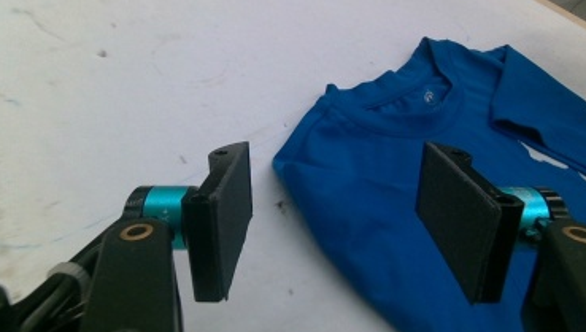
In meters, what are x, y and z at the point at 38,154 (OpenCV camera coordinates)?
(-0.124, -0.005, 0.172)

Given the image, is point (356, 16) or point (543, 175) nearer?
point (543, 175)

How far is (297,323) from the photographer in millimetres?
146

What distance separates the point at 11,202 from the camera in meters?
0.16

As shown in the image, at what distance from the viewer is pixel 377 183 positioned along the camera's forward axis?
18.7 centimetres

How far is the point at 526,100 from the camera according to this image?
28.3 cm

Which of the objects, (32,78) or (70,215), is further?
(32,78)

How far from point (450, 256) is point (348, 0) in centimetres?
31.0

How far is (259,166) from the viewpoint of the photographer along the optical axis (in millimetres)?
193

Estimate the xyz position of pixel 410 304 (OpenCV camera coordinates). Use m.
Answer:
(0.052, 0.061, 0.151)

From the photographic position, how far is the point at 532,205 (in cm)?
7.7

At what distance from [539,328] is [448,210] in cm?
3.2

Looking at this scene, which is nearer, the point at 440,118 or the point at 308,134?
the point at 308,134

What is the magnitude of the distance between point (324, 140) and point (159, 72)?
0.12 metres

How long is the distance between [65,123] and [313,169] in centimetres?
13.4

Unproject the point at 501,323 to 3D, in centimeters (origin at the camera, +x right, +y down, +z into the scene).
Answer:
(9.8, 7.4, 15.8)

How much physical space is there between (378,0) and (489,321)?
1.018ft

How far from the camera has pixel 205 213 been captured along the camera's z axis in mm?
76

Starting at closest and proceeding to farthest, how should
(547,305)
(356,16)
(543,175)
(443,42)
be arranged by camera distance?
(547,305), (543,175), (443,42), (356,16)

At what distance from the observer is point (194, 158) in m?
0.19

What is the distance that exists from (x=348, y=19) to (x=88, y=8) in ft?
0.69

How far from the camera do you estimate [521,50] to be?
35.0 cm

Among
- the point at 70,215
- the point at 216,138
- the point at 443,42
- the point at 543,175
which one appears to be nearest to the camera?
the point at 70,215
